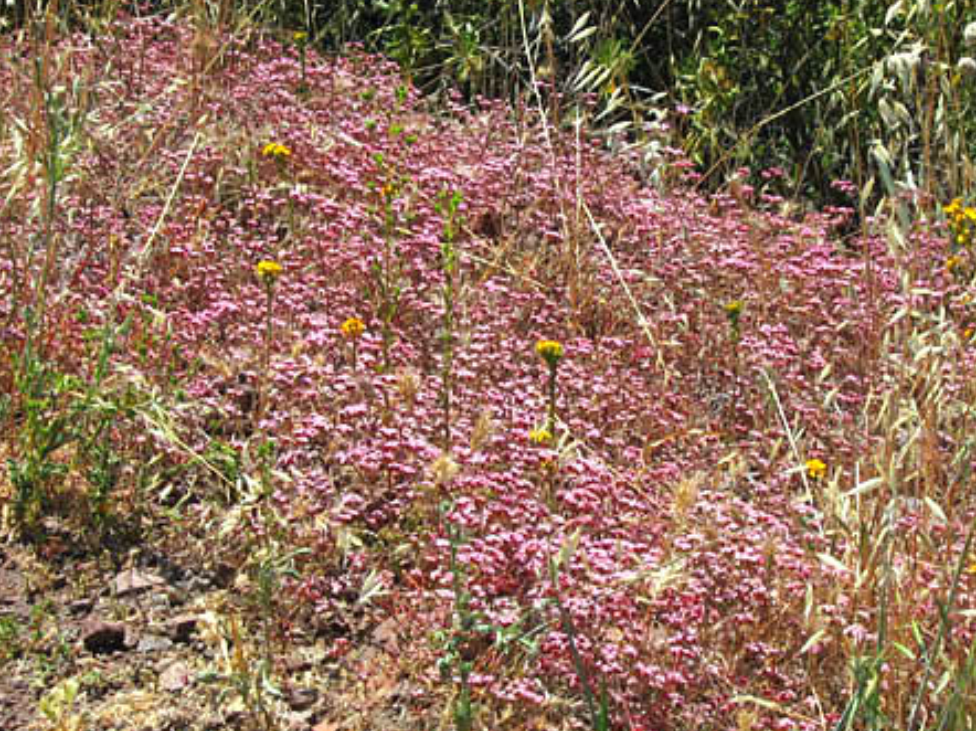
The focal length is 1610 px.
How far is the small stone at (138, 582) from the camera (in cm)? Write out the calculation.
Endpoints: (111, 592), (164, 578)
True size ≈ 10.4 cm
Size in pixels = √((164 − 111)² + (592 − 578)²) = 55 px
Distance = focal length × true size ÷ size in pixels = 1610 × 10.4 ÷ 55 = 304.4 cm
